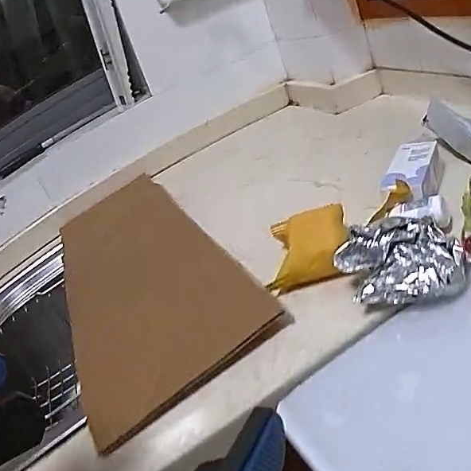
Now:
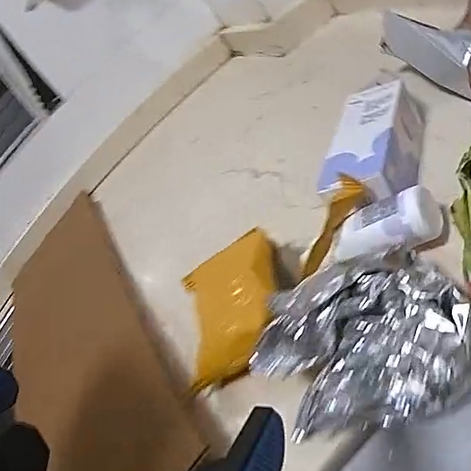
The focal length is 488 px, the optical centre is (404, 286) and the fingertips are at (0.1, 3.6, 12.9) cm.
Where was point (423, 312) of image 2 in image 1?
[438, 248]
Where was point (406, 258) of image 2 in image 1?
[431, 224]
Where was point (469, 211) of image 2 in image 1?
out of view
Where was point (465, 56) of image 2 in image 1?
out of view
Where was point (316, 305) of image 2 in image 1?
[382, 231]
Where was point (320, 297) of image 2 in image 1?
[385, 228]
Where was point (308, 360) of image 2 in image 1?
[369, 263]
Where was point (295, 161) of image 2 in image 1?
[350, 180]
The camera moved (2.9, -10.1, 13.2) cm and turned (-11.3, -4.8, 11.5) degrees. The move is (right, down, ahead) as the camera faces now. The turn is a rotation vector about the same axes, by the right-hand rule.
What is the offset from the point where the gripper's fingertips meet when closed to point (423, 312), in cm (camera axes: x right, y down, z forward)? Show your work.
Match in image 1: (438, 248)
Lens distortion: small
Without the rotation = (438, 248) rotated by (11.3, 4.8, -11.5) degrees = (463, 138)
Parallax in y = 138 − 312 = -174 px
Pixels from centre = 138 − 286 = -148 px
Depth = (focal length × move down − pixels from centre × move ahead) ÷ parallax = (488 × (-10.1) − (-148) × 13.2) ÷ (-174) = (-4928.8 − (-1953.6)) ÷ (-174) = -2975.2 ÷ (-174) = 17.1 cm
Right of the camera = (x − centre x) × depth ÷ focal length = (423 − 404) × 17.1 ÷ 488 = 0.7 cm
Down from the camera = (y − centre y) × depth ÷ focal length = (312 − 286) × 17.1 ÷ 488 = 0.9 cm
Offset = (right, down, depth) − fingertips = (0.7, 0.9, 17.1) − (0.1, 3.6, 12.9) = (0.6, -2.7, 4.2) cm
Is that point where the fingertips would close? no
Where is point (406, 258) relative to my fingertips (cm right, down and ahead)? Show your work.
Match in image 1: (431, 224)
Lens distortion: small
Without the rotation = (431, 224) rotated by (11.3, 4.8, -11.5) degrees = (451, 113)
Parallax in y = 113 − 258 = -145 px
Pixels from centre = 113 − 286 = -173 px
Depth = (focal length × move down − pixels from centre × move ahead) ÷ parallax = (488 × (-10.1) − (-173) × 13.2) ÷ (-145) = (-4928.8 − (-2283.6)) ÷ (-145) = -2645.2 ÷ (-145) = 18.2 cm
Right of the camera = (x − centre x) × depth ÷ focal length = (406 − 404) × 18.2 ÷ 488 = 0.1 cm
Down from the camera = (y − centre y) × depth ÷ focal length = (258 − 286) × 18.2 ÷ 488 = -1.0 cm
Offset = (right, down, depth) − fingertips = (0.1, -1.0, 18.2) − (0.1, 3.6, 12.9) = (0.0, -4.6, 5.3) cm
Is that point where the fingertips would close? no
